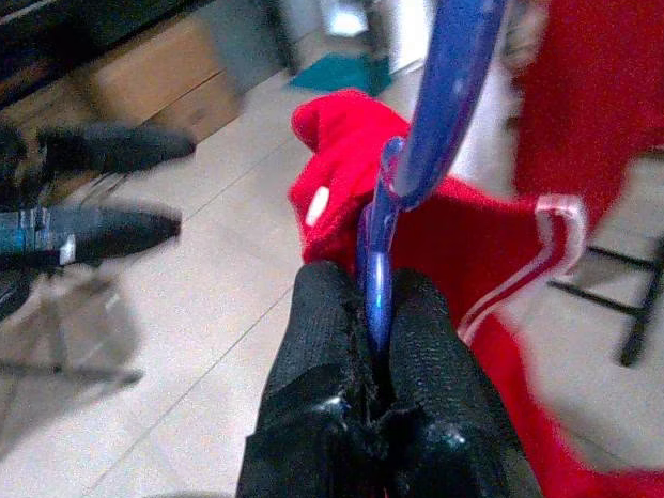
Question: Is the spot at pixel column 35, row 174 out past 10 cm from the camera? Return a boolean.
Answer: True

